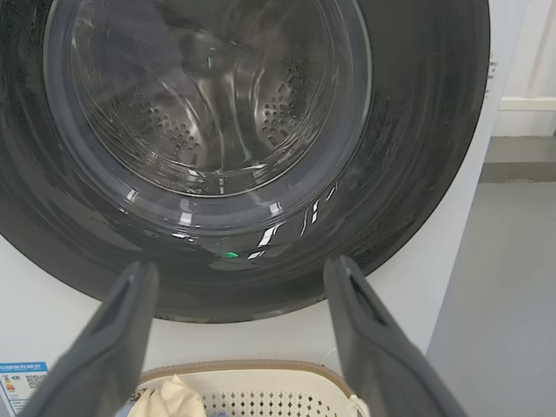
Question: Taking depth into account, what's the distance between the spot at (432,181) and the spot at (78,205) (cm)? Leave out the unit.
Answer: 32.5

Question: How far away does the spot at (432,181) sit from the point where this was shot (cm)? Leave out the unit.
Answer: 39.6

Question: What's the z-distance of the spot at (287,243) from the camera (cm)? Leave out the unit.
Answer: 43.0

